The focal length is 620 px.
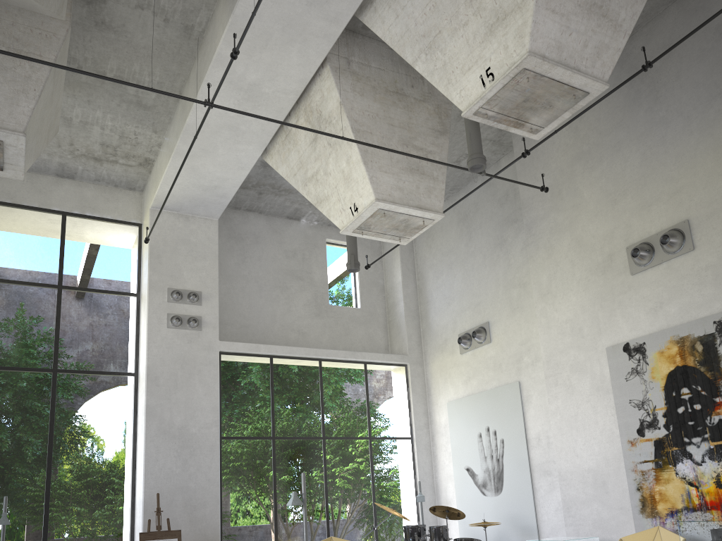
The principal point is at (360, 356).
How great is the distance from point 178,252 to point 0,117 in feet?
19.3

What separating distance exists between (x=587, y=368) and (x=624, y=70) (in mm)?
4756

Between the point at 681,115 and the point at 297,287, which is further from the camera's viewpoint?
the point at 297,287

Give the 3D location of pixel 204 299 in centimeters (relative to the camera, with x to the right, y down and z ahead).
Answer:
(-320, -116, 1262)

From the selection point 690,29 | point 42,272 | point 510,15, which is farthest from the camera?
point 42,272

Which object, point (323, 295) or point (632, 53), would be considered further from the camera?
point (323, 295)

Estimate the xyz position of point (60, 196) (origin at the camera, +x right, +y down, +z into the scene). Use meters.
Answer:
(-6.07, -3.25, 12.53)

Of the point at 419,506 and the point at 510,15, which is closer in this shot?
the point at 510,15

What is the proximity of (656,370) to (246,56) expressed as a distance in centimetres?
730

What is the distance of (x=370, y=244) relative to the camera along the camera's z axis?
52.5 ft

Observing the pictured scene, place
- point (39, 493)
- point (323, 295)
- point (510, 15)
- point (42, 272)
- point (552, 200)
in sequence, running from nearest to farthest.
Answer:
point (510, 15)
point (552, 200)
point (323, 295)
point (39, 493)
point (42, 272)

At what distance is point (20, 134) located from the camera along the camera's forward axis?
22.2 feet

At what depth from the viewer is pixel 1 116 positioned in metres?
6.73

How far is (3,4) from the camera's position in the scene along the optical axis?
7.03 metres

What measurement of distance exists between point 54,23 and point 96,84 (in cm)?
289

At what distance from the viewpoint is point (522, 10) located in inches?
243

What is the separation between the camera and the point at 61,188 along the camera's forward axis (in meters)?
12.6

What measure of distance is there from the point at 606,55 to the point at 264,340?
30.1 ft

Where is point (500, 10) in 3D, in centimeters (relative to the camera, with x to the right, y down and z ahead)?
(143, -357, 638)

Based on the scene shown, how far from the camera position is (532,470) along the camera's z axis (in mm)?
11572

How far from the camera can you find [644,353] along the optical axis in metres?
9.11

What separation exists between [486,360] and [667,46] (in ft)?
20.6

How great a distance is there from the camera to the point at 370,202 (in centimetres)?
882
